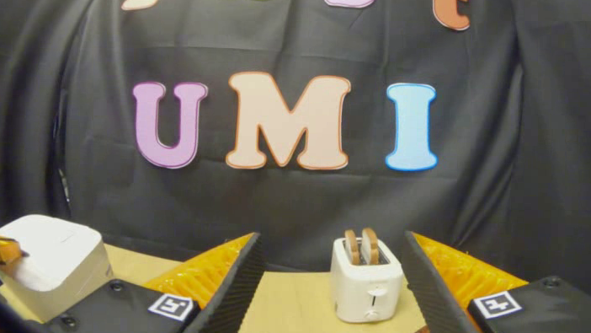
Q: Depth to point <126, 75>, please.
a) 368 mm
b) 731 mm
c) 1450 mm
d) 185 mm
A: b)
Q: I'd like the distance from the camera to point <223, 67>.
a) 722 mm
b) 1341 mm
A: a)
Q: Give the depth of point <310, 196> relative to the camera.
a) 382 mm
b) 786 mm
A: b)
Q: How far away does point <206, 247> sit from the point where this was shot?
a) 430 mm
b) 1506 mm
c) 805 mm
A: c)
